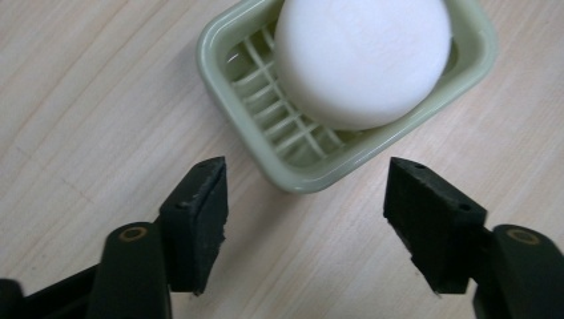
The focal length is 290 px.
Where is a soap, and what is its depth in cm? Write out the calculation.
Pixel: (362, 56)
Edges: (278, 65), (444, 65)
Size in the image = 444 - 278 = 166 px
Actual size ≈ 6.1 cm
Depth = focal length * actual size / size in the image = 290 * 6.1 / 166 = 10.7 cm
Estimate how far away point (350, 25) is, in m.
0.10
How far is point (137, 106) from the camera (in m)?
0.14
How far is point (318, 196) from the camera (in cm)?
15.3
